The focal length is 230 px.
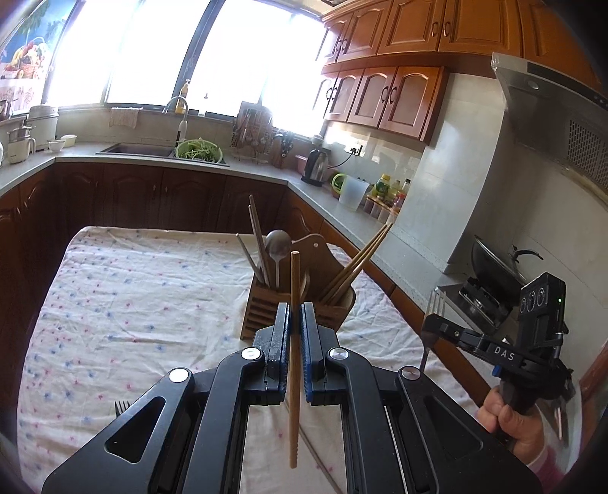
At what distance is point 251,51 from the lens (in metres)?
1.386

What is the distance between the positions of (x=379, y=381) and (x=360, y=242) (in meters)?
0.766

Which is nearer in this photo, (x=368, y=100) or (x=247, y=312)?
(x=247, y=312)

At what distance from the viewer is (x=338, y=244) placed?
917mm

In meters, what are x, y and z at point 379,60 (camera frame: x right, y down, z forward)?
(0.490, -1.065, 0.938)

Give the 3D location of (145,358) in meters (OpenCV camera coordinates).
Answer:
(-0.208, 0.155, 0.259)

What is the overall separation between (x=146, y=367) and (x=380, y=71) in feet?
5.235

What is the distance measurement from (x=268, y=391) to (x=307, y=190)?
125.6cm

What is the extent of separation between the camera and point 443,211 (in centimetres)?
81.2

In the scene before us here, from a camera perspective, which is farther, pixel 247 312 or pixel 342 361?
pixel 247 312

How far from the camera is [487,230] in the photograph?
77.1 centimetres

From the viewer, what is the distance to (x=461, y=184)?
0.731 metres

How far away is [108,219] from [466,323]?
1.649 m

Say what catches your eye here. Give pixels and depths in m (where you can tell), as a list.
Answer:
- clothed table (133, 288): 0.358 m
- wooden chopstick (294, 342)
- wooden utensil holder (300, 304)

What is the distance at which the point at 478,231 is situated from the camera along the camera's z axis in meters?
0.754

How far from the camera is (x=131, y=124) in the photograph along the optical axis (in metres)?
1.183

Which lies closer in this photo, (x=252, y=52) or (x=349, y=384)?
(x=349, y=384)

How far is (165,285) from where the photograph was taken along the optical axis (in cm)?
39.9
